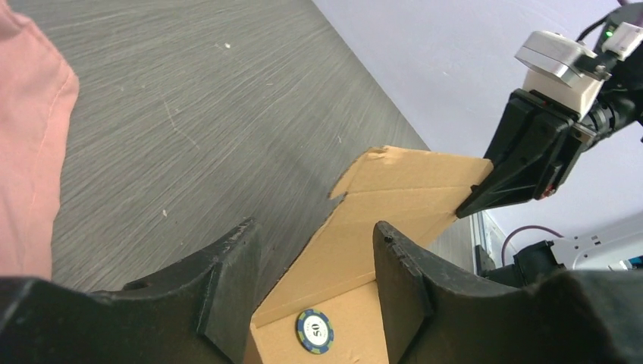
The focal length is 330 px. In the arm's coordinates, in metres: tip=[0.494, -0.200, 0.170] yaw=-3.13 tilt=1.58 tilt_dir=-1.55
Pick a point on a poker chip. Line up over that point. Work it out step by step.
Poker chip: pixel (315, 334)
Going straight down, the gripper lands at: (180, 310)
Gap right in the picture: about 0.122 m
Gap up in the picture: about 0.007 m (measured parallel to the ground, though from here the point appears below the landing spot)
Picture right, in the arm's axes = (cos(yaw), sin(yaw)) = (cos(-3.13), sin(-3.13)) = (-1.000, -0.012)
Picture up, in the arm's axes = (-sin(yaw), cos(yaw)) = (0.012, -1.000)
Move = gap right * picture right + gap up * picture up = 0.122 * (-1.000, -0.012) + 0.007 * (0.012, -1.000) = (-0.122, -0.008) m
Goal = tip + move = (0.494, -0.200) + (-0.122, -0.008) = (0.372, -0.208) m
Length of the move = sqrt((-0.122)^2 + (-0.008)^2) = 0.122 m
Lined up before the move (within 0.02 m)? 0.122 >= 0.02, so no
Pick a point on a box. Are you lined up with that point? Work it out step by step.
Box: pixel (403, 186)
Going straight down, the gripper lands at: (180, 310)
Gap right in the picture: about 0.071 m
Gap up in the picture: about 0.059 m
Picture right, in the arm's axes = (cos(yaw), sin(yaw)) = (cos(-3.13), sin(-3.13)) = (-1.000, -0.012)
Picture up, in the arm's axes = (-sin(yaw), cos(yaw)) = (0.012, -1.000)
Move = gap right * picture right + gap up * picture up = 0.071 * (-1.000, -0.012) + 0.059 * (0.012, -1.000) = (-0.070, -0.060) m
Goal = tip + move = (0.494, -0.200) + (-0.070, -0.060) = (0.424, -0.260) m
Length of the move = sqrt((-0.070)^2 + (-0.060)^2) = 0.092 m
Lined up (within 0.02 m)? 0.092 >= 0.02, so no
